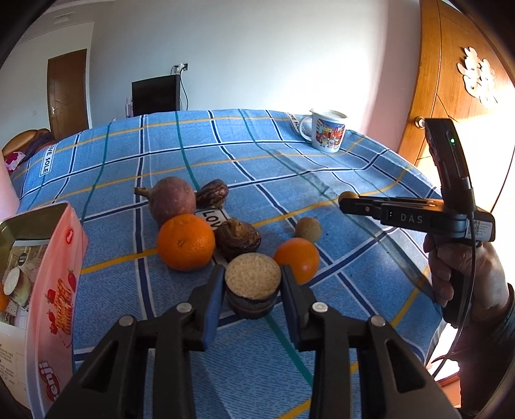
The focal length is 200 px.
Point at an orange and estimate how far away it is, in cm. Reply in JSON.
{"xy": [185, 239], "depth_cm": 13.2}
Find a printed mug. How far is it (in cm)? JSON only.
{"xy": [328, 124], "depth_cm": 38.6}
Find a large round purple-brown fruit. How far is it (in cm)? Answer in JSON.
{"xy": [170, 198], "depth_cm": 15.6}
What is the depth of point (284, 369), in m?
0.096
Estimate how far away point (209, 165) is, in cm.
29.6
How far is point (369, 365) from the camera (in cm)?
4.7
